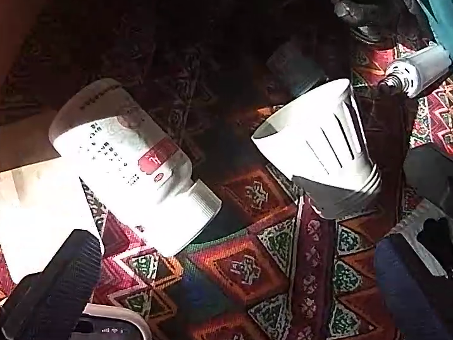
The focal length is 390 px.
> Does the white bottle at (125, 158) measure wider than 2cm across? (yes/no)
yes
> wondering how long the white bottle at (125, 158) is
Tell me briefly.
Probably 8cm.
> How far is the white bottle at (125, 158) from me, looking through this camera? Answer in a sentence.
The camera is 15cm from the white bottle at (125, 158).
